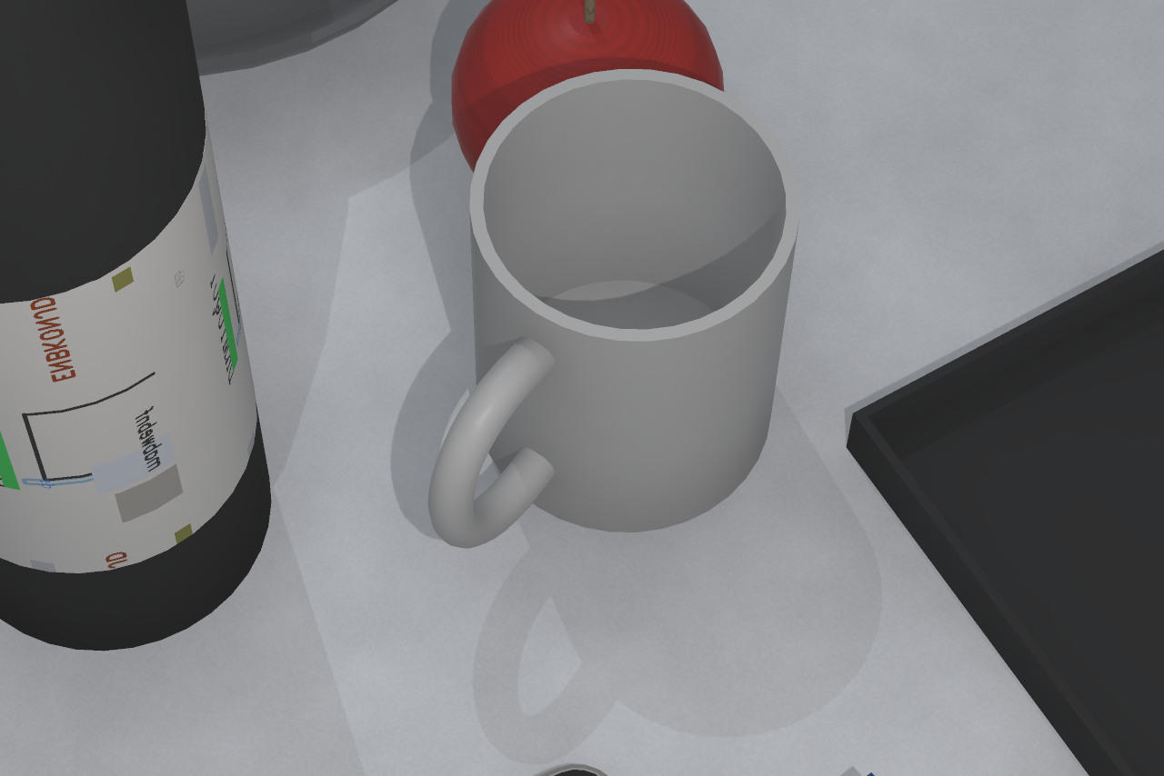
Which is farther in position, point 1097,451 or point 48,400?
point 1097,451

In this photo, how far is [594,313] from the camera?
0.68 m

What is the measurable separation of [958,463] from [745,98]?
0.12m

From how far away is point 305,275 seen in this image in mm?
692

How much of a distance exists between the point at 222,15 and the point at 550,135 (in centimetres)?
14.2

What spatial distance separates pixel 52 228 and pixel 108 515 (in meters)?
0.11

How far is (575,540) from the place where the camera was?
65.5 centimetres

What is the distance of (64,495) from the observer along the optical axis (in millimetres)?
574

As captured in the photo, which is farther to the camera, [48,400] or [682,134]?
[682,134]

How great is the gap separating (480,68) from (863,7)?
128mm

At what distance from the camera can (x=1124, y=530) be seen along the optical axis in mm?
655

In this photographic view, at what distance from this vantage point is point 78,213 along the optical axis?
0.49 metres

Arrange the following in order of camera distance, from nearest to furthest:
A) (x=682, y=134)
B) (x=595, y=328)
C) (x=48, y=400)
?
(x=48, y=400), (x=595, y=328), (x=682, y=134)

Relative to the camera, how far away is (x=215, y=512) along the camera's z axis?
0.61m

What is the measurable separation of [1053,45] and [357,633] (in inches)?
9.79

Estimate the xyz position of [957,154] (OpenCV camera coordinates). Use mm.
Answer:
(97, -61, 714)

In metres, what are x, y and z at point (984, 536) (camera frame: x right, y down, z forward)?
(0.096, 0.035, 0.653)

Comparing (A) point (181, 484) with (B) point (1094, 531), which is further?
(B) point (1094, 531)

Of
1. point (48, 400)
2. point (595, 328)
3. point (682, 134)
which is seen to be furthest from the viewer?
point (682, 134)

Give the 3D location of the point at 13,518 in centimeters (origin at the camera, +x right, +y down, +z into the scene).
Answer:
(-12.1, 2.8, 58.4)

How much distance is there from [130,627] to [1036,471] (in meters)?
0.22

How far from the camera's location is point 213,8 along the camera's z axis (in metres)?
0.73

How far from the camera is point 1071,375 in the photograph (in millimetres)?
676
